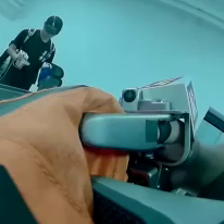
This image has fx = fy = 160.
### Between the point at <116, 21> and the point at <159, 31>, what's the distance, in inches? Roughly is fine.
26 inches

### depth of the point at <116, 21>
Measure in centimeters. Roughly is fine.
238 centimeters

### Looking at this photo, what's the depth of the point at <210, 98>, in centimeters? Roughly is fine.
227 centimeters

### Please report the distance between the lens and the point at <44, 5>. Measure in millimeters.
2510 millimeters

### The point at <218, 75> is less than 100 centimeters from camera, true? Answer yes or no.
No

